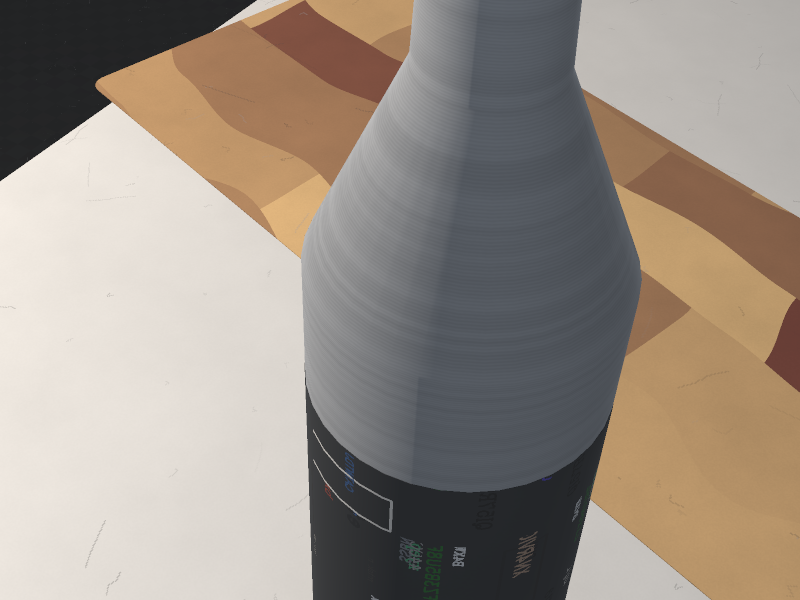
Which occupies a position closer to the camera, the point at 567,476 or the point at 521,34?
the point at 521,34

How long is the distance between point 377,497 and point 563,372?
0.193ft

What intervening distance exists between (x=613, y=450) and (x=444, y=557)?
195 mm

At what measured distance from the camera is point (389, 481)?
26.5 cm

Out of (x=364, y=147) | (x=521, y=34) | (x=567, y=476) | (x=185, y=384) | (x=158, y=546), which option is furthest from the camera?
(x=185, y=384)

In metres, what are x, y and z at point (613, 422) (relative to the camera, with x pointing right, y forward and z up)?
(0.086, 0.471, -0.049)

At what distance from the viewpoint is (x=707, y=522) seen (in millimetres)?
438

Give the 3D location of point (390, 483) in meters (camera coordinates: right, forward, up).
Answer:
(-0.002, 0.265, -0.041)

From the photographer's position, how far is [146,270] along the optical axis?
0.525 m

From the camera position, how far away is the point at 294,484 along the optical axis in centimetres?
44.5

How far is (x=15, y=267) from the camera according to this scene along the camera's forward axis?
52.4 cm

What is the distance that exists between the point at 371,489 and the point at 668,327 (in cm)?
27.1

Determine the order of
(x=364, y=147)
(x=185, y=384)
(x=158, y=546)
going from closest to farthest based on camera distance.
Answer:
1. (x=364, y=147)
2. (x=158, y=546)
3. (x=185, y=384)

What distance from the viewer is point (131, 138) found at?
594 mm

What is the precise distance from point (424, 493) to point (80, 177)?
0.362 meters

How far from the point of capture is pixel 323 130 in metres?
0.603

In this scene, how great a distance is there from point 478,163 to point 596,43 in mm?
478

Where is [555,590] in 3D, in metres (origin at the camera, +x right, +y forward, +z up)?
(0.042, 0.314, -0.078)

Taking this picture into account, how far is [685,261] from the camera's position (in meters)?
0.541

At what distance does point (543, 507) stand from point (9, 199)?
1.216ft

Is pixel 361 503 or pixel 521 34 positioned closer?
pixel 521 34

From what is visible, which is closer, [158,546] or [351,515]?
[351,515]

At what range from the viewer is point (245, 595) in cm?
41.0
